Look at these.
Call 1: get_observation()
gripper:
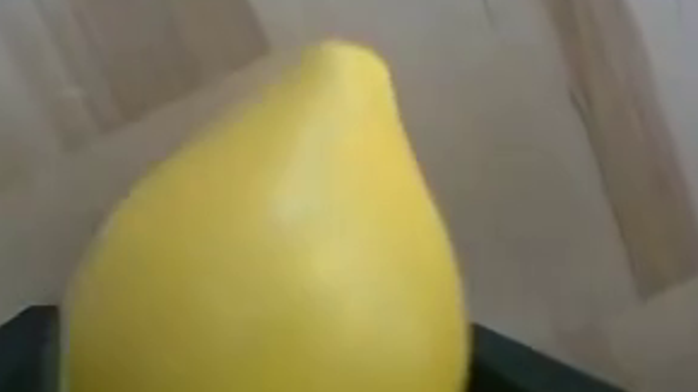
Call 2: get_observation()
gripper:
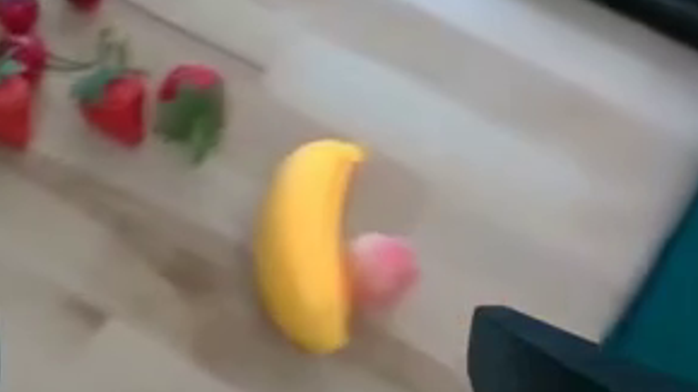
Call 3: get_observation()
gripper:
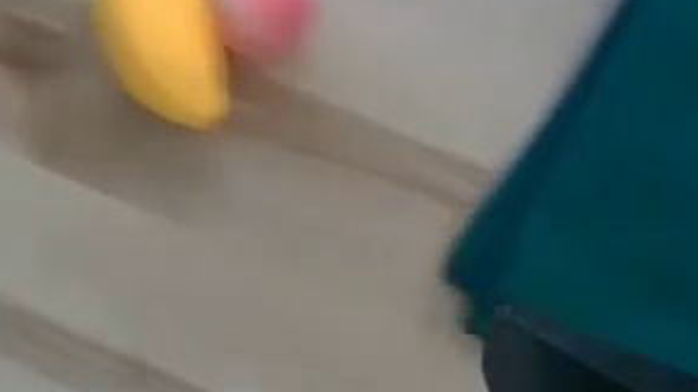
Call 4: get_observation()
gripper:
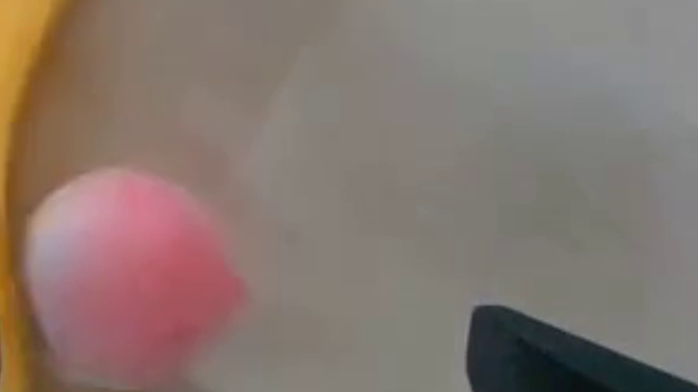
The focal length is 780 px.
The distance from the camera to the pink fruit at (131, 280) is 4.0in.
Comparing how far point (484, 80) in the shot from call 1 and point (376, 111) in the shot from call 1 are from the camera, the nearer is point (376, 111) in the shot from call 1.
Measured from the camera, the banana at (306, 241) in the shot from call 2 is 12.8in away.
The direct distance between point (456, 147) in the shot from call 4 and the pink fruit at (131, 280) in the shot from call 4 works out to 2.2in.
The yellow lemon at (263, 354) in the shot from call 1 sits 3.0in from the camera.
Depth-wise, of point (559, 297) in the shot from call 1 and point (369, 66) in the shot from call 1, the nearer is point (369, 66) in the shot from call 1.
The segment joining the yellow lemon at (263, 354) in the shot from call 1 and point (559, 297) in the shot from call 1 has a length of 2.3in.
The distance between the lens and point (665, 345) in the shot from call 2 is 14.2in.
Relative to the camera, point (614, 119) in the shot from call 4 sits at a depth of 5.1in.
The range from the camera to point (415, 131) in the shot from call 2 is 15.4in.
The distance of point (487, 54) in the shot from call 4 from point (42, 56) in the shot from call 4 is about 2.7in.
